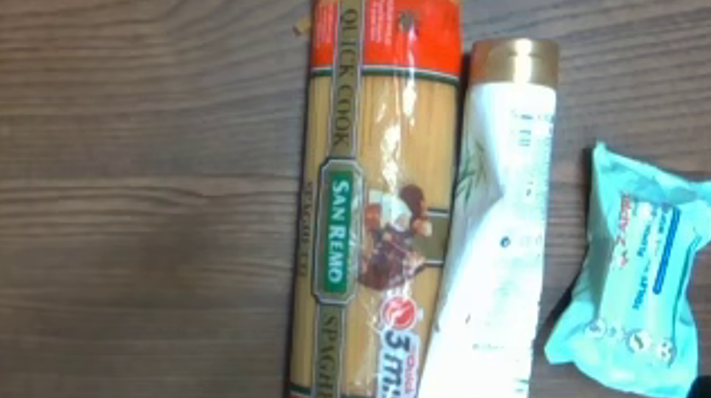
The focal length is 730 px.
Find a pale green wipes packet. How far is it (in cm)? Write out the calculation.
Pixel: (626, 336)
Endpoints: (614, 388), (666, 174)
Size in pixels = √((666 − 614)² + (388 − 174)²) = 220 px
Physical size ≈ 12.4 cm
Depth = focal length × physical size / size in pixels = 730 × 12.4 / 220 = 41.1 cm
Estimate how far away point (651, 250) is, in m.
0.394
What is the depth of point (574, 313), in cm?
40.3
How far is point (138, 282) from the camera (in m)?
0.443
